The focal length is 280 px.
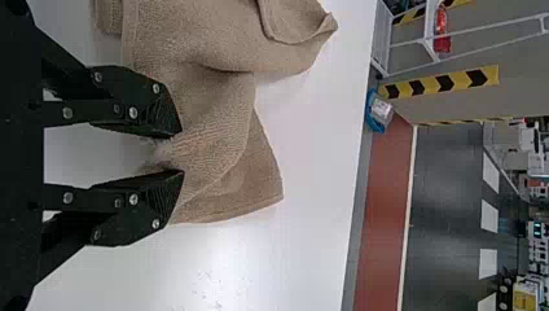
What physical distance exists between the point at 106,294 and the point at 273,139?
0.788 ft

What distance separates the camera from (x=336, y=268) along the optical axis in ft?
1.544

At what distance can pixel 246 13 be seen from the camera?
332mm

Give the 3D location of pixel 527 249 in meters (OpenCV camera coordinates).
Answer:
(8.572, 3.278, 9.614)

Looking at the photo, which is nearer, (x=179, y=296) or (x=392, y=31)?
(x=179, y=296)

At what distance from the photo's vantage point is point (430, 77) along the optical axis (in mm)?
2058

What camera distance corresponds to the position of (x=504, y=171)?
7.452m

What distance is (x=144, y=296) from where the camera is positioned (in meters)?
0.256

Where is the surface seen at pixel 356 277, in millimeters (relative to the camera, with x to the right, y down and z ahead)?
(582, 923, 2088)

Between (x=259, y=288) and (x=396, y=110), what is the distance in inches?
99.98

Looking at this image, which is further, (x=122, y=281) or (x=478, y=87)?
(x=478, y=87)

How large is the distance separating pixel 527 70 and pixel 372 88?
0.946 meters

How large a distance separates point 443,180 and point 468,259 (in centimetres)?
198.7

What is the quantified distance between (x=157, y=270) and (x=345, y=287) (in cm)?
198.1

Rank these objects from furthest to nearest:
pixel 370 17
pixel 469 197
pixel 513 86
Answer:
pixel 469 197 → pixel 513 86 → pixel 370 17

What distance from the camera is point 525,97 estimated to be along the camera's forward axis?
1.947 metres

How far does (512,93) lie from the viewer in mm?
1938

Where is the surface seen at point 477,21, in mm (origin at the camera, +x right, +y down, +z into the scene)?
(1368, -916, 1920)

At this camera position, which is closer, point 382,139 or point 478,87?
point 478,87

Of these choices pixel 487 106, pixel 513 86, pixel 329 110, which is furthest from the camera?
pixel 487 106

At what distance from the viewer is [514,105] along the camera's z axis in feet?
6.814

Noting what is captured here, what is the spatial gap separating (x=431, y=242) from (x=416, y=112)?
1.800 meters

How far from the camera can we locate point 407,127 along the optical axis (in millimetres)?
2816
